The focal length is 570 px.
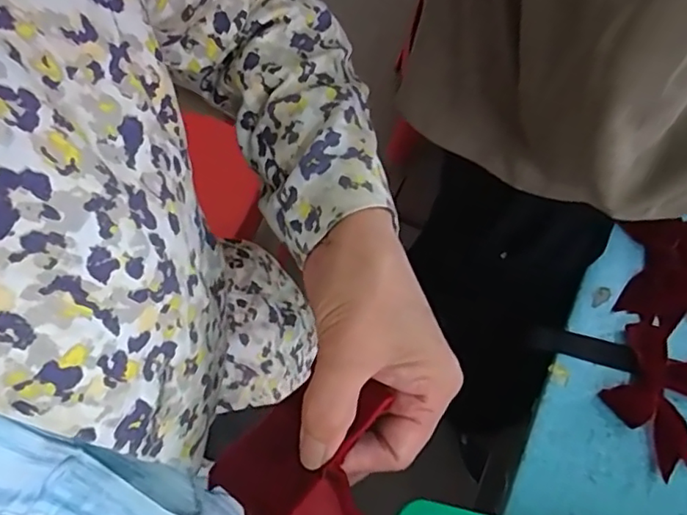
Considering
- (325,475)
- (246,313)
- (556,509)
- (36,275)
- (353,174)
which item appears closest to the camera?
(36,275)

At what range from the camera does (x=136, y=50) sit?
212 mm

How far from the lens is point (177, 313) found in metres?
0.224

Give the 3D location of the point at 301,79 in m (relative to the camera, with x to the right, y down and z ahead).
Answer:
(-0.023, -0.098, 0.303)

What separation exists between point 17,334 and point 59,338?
13 millimetres

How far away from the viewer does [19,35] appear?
6.65 inches

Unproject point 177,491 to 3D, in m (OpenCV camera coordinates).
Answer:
(-0.072, 0.100, 0.253)

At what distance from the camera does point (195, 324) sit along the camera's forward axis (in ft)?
0.787

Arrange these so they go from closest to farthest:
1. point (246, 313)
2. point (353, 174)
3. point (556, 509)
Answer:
point (353, 174) < point (246, 313) < point (556, 509)

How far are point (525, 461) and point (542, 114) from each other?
325 millimetres

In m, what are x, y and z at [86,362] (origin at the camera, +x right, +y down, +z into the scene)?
(-0.085, 0.034, 0.188)

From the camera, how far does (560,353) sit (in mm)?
593

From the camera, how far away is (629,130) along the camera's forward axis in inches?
13.73

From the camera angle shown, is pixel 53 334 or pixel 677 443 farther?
pixel 677 443

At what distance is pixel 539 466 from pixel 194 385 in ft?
1.373

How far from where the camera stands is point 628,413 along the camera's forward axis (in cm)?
56.7

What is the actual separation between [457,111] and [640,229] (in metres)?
0.276

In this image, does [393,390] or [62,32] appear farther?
[393,390]

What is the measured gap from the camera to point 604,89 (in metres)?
0.339

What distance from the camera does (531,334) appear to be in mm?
606

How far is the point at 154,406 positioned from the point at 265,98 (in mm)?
172

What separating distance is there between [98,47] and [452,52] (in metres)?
0.361

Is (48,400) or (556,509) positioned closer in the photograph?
(48,400)
